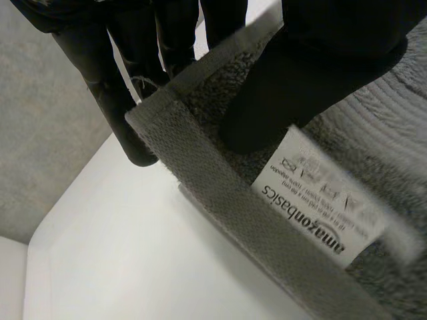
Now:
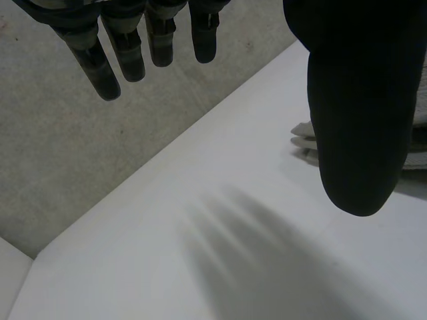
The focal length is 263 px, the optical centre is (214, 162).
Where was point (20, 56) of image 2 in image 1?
out of view
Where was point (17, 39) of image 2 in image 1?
out of view
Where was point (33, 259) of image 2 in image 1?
[26, 243]
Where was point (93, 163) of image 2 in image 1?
[64, 127]
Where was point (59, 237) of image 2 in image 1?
[49, 214]
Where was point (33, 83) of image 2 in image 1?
out of view
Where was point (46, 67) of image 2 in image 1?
out of view
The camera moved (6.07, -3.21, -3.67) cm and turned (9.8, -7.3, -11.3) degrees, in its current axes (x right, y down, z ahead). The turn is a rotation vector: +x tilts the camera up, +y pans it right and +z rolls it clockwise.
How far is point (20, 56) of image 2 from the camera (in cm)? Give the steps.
Match in image 1: out of view, so can't triangulate
Depth ~ 54.3 cm
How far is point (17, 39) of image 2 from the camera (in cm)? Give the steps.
Match in image 1: out of view, so can't triangulate
Depth ~ 53.6 cm
